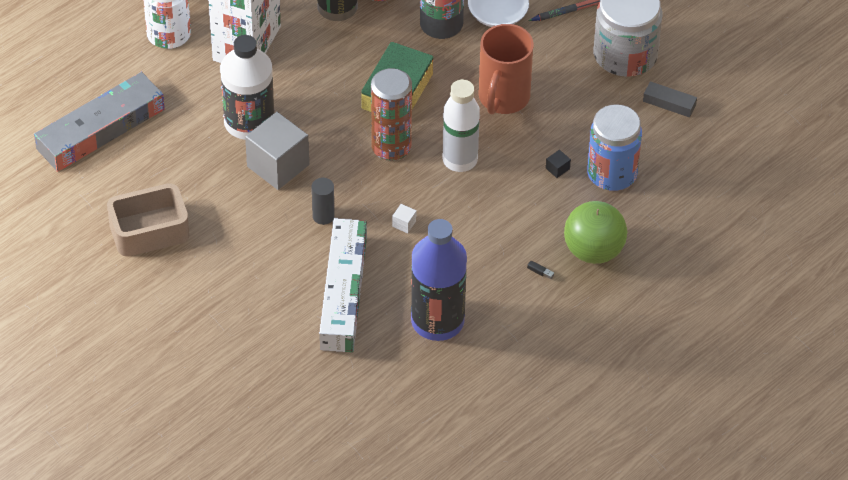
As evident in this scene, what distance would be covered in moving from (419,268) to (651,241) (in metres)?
0.363

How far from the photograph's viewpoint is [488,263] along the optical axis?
150.72 inches

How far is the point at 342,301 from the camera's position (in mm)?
3743

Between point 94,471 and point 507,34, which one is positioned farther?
point 507,34

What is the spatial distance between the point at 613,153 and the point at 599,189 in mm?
84

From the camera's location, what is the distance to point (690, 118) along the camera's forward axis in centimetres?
397.9

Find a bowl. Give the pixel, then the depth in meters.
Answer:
[498, 11], 4.086 meters

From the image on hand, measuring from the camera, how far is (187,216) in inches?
150.24

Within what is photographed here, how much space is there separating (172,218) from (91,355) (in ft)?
0.771

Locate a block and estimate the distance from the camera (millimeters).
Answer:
(669, 99), 3977 millimeters

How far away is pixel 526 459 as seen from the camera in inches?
143.57

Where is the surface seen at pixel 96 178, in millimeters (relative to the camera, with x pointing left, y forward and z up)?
(432, 3906, 81)

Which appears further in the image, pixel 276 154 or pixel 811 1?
pixel 811 1

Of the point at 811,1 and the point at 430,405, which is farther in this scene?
the point at 811,1

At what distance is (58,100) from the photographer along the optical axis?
3.986m

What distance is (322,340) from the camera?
3725mm

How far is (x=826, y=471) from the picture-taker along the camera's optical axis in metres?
3.641

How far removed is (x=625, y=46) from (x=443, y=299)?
50.2cm

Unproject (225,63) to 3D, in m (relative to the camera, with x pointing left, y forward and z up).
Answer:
(0.260, 3.872, 0.231)
